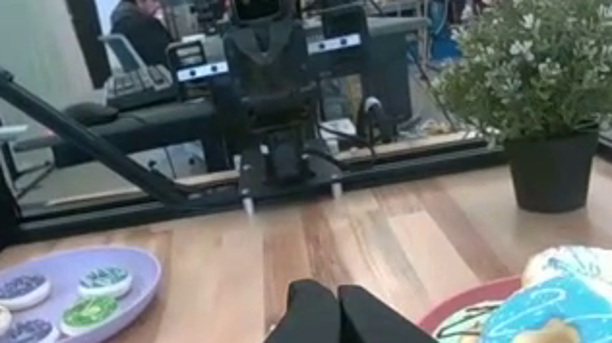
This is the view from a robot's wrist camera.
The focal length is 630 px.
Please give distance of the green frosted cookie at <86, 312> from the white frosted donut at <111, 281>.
0.061 m.
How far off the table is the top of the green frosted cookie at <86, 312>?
0.017 m.
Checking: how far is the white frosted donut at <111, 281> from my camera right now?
0.575 m.
